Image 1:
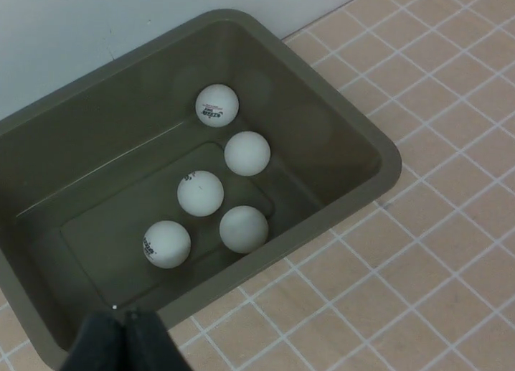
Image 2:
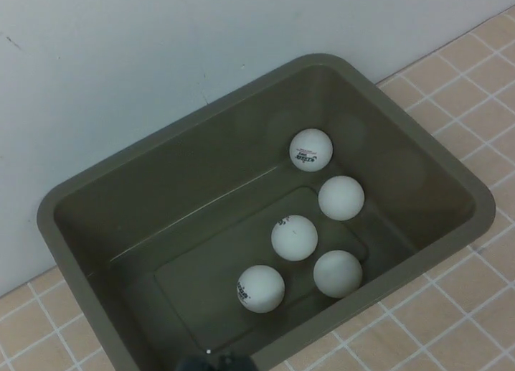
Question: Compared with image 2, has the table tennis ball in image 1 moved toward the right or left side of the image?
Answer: left

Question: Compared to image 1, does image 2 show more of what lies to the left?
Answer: yes

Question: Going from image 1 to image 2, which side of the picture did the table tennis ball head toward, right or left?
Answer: right

